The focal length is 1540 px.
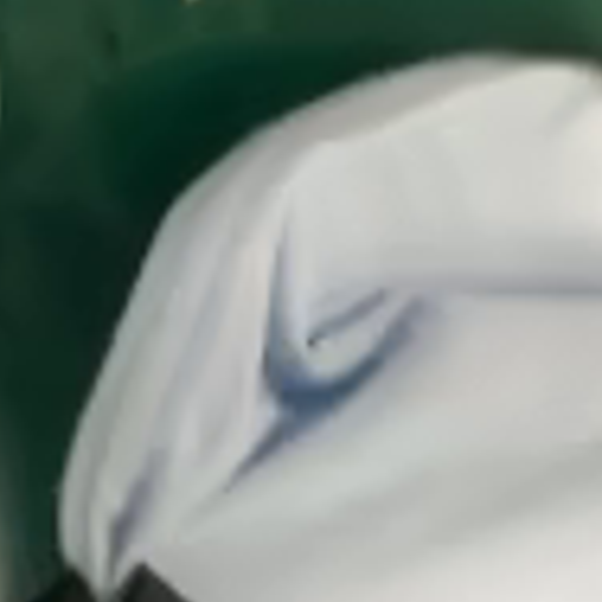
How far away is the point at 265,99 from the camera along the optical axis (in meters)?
0.25

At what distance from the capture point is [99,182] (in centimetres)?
25.3

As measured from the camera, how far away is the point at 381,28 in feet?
0.82

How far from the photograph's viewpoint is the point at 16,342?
25.9cm

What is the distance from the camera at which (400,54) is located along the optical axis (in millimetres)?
252

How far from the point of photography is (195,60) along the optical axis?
249mm

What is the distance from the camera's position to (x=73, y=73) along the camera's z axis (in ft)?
0.81

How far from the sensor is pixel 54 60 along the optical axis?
0.25 m
